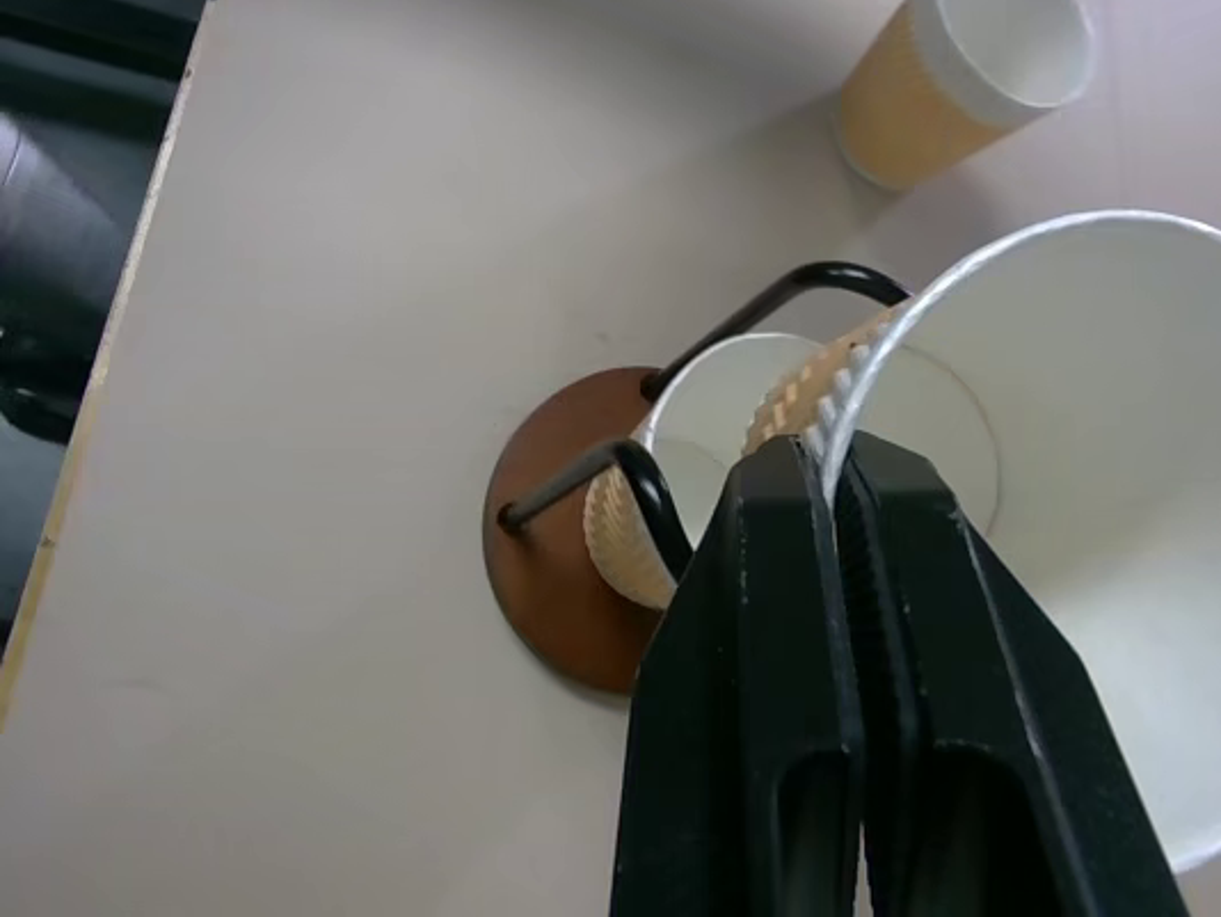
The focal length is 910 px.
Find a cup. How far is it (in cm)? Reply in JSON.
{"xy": [902, 115], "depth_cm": 34.4}
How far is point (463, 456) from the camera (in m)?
0.28
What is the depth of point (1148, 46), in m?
0.49
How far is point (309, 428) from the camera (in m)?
0.27
